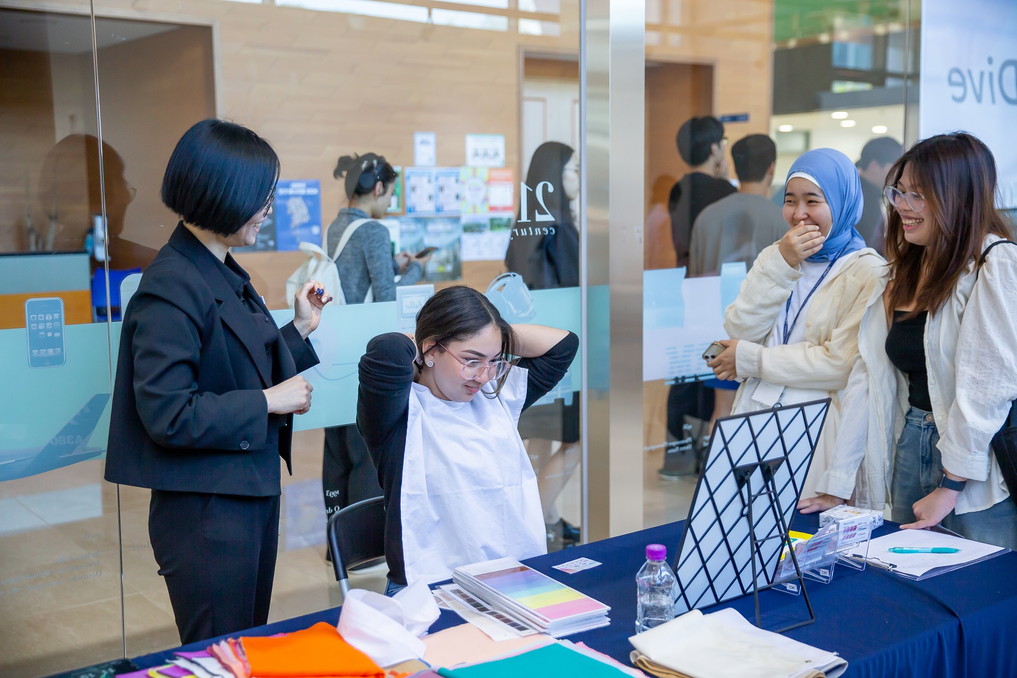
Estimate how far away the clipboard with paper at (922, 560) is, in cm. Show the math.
Edge pixels: (847, 553), (1009, 549)
Actual span ≈ 35.8 cm
Span in the image = √((1009 − 847)² + (553 − 549)²) = 162 px
Focal length ≈ 850 px
Distance from the camera = focal length × actual span / span in the image = 850 × 35.8 / 162 = 187.8 cm
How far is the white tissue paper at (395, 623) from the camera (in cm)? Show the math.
Edge pixels: (339, 617), (438, 616)
Actual span ≈ 15.7 cm
Span in the image = √((438 − 339)² + (617 − 616)²) = 99 px
Distance from the camera = focal length × actual span / span in the image = 850 × 15.7 / 99 = 134.8 cm
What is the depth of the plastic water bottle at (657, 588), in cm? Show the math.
Edge pixels: (655, 543), (654, 627)
Actual span ≈ 14.8 cm
Span in the image = √((655 − 654)² + (627 − 543)²) = 84 px
Distance from the camera = focal length × actual span / span in the image = 850 × 14.8 / 84 = 149.8 cm
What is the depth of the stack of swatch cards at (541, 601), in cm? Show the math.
Edge pixels: (466, 564), (593, 627)
Actual span ≈ 26.0 cm
Span in the image = √((593 − 466)² + (627 − 564)²) = 142 px
Distance from the camera = focal length × actual span / span in the image = 850 × 26.0 / 142 = 155.6 cm
